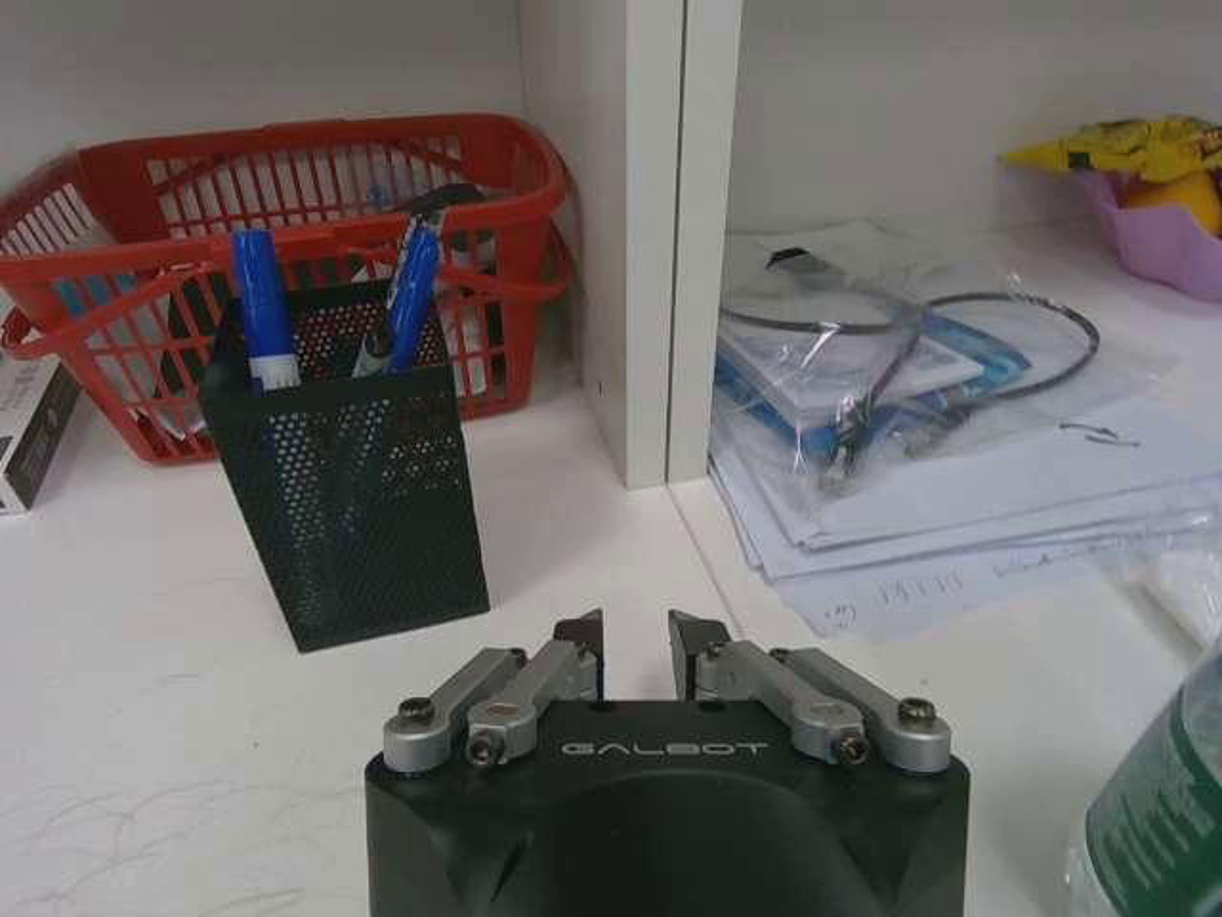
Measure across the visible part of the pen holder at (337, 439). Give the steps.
Real span: about 12.6 cm
Endpoints: (306, 293), (379, 635)
Apparent span = sqrt((379 - 306)^2 + (635 - 293)^2) = 350 px
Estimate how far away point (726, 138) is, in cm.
25.5
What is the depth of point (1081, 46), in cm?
51.9
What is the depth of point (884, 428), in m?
0.331
